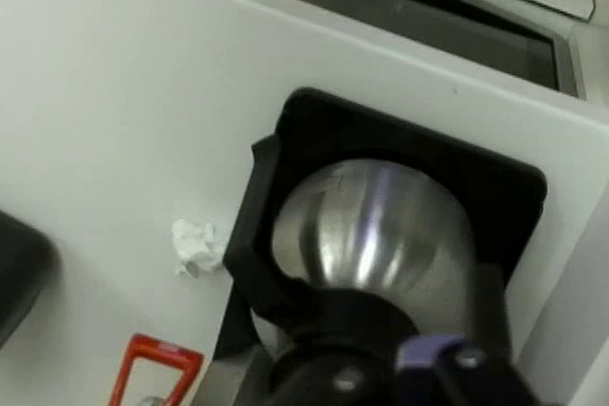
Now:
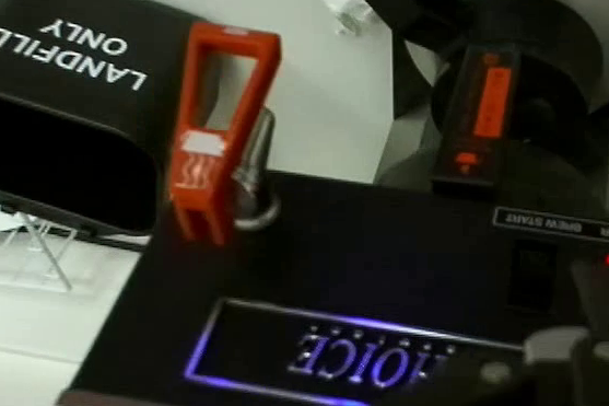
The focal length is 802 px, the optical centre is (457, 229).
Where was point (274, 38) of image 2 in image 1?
[197, 358]
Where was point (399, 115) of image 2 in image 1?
[220, 356]
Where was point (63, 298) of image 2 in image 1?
out of view
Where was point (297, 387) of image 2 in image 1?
out of view
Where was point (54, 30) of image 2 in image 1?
out of view
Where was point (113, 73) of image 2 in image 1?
out of view
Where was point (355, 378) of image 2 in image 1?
out of view
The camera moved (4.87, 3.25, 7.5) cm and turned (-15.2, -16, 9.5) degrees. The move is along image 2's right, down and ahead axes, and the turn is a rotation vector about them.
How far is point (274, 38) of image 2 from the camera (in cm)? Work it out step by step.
In image 1: (197, 358)
Lens distortion: small
With the camera's turn undone = (197, 358) rotated by (15.2, 16, -9.5) degrees = (437, 163)
Disparity in x = 437 - 274 = 163 px
Pixels from centre = 437 - 457 = -20 px
Depth = (focal length × move right - pixels from centre × move ahead) / disparity = (802 × 4.87 - (-20) × 7.5) / 163 = (3905.74 - (-150)) / 163 = 4055.74 / 163 = 24.9 cm
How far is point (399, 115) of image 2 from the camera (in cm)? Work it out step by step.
In image 1: (220, 356)
Lens distortion: small
With the camera's turn undone = (220, 356) rotated by (15.2, 16, -9.5) degrees = (457, 158)
Disparity in x = 457 - 399 = 58 px
Pixels from centre = 457 - 457 = 0 px
Depth = (focal length × move right - pixels from centre × move ahead) / disparity = (802 × 4.87 - 0 × 7.5) / 58 = (3905.74 - 0) / 58 = 3905.74 / 58 = 67.3 cm
